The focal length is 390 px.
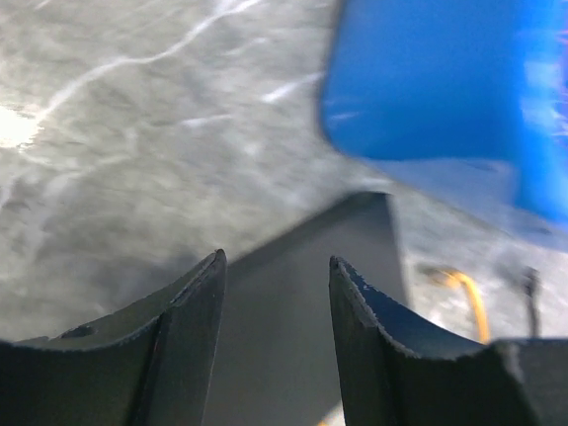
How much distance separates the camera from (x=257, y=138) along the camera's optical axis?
194 millimetres

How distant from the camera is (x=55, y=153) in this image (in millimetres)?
142

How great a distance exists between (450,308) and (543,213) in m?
0.231

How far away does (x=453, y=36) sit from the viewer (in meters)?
0.138

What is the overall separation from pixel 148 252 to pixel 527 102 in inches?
5.74

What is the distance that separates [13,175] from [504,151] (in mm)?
165

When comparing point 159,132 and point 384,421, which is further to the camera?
point 159,132

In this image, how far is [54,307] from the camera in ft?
0.477

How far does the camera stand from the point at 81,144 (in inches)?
5.78

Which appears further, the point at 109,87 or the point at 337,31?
the point at 337,31

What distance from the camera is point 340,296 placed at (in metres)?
0.120

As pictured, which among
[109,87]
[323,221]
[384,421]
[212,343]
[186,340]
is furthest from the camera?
[323,221]

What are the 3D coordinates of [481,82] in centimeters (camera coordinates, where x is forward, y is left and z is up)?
(12.4, -6.4, 4.2)

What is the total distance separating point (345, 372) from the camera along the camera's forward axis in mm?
109

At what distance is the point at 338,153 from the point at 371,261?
0.066 meters

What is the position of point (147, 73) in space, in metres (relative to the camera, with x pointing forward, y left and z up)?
(0.160, 0.056, 0.057)

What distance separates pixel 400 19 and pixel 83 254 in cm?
16.4

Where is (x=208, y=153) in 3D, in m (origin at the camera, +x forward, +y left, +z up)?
(0.179, 0.034, 0.027)

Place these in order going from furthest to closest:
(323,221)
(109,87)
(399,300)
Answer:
(399,300), (323,221), (109,87)

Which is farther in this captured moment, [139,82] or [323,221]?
[323,221]

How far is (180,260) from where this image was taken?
17.4cm

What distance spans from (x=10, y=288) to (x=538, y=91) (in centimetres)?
17.7

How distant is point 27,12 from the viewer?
0.439 ft
